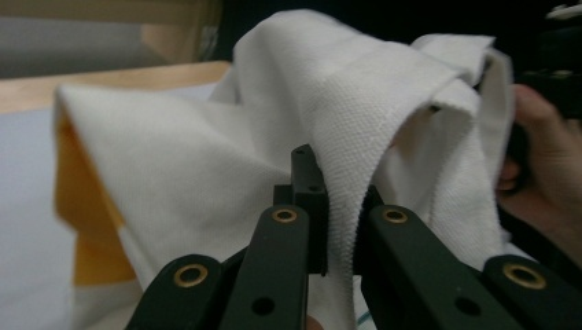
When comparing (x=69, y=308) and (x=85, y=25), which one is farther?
(x=85, y=25)

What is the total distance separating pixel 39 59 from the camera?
1557mm

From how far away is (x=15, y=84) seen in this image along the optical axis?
35.1cm

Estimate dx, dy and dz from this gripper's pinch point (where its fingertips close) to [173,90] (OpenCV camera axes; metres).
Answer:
(-0.179, -0.116, 0.317)

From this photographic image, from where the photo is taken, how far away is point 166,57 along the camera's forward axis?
1986 mm

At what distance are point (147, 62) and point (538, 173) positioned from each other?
2.128 m

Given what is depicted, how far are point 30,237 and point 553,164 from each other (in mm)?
379

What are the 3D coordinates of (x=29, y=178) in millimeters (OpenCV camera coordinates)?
(-217, 11, 246)

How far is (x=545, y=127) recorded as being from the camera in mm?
206

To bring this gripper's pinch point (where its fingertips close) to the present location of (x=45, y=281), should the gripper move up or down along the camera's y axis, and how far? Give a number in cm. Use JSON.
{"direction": "down", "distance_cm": 6.9}

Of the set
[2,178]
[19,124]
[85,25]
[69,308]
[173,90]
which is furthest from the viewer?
[85,25]

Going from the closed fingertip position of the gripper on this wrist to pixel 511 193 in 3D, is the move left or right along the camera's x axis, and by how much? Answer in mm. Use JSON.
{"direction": "right", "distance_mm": 180}

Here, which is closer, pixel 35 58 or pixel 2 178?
pixel 2 178

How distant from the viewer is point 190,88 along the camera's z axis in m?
0.442

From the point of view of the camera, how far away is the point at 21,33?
168.1 cm

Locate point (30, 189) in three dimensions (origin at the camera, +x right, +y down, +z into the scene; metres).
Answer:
(-0.210, 0.019, 0.239)

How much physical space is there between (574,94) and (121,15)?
167.9 cm

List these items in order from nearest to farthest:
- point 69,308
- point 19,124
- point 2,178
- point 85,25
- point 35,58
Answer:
point 69,308 → point 2,178 → point 19,124 → point 35,58 → point 85,25

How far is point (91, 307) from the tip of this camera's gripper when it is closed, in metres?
0.166

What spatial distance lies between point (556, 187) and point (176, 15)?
1799 mm

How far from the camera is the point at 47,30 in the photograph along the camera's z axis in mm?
1798

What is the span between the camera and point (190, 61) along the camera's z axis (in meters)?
1.849

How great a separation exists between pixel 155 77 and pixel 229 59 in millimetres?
1106

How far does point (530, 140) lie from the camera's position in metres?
0.222

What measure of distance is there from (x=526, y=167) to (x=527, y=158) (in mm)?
11

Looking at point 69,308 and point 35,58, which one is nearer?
point 69,308

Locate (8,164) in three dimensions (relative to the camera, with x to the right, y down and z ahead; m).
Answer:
(-0.237, -0.001, 0.249)
